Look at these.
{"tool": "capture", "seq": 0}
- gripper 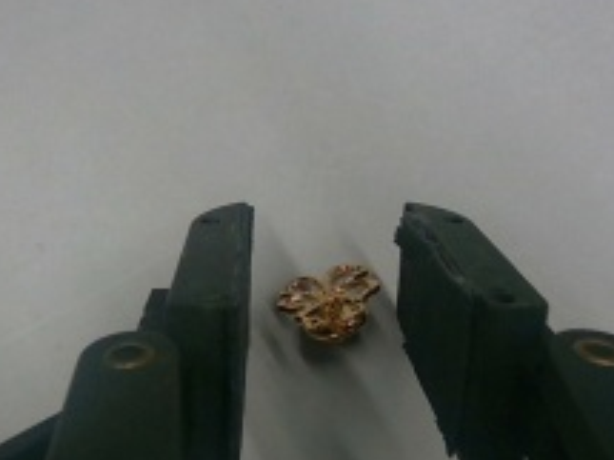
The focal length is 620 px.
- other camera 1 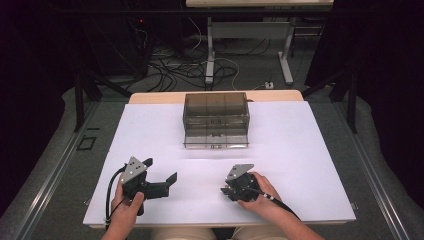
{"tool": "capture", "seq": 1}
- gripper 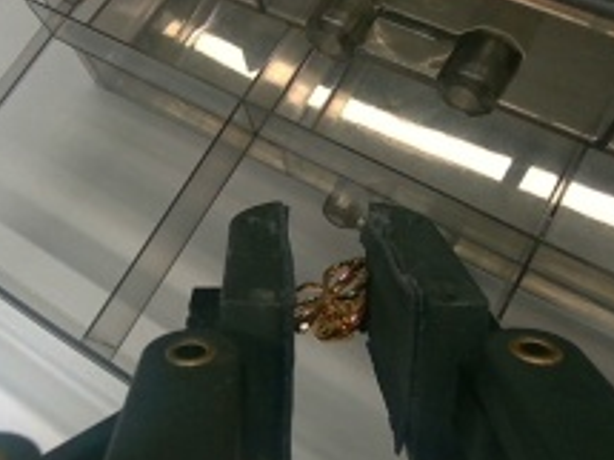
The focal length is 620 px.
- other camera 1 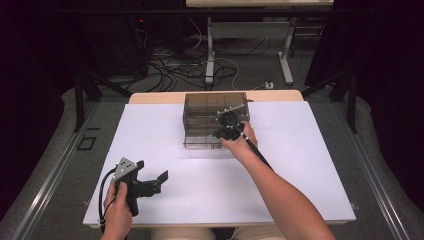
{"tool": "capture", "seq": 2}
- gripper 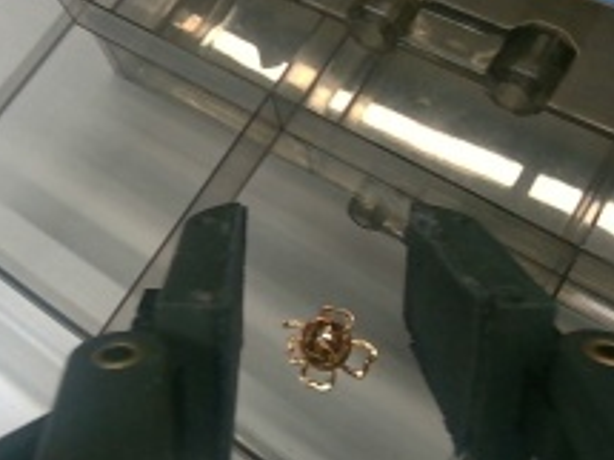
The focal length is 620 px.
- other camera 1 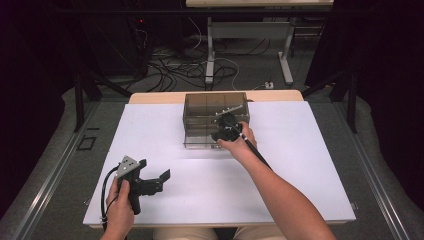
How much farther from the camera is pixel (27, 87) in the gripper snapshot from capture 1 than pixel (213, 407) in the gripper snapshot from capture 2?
14.8 cm
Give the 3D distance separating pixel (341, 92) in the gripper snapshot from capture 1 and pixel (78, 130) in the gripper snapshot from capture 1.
9.0 cm
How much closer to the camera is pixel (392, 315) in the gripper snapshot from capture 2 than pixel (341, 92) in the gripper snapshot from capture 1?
3.3 cm
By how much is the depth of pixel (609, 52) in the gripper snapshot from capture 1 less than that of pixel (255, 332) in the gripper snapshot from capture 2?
8.3 cm
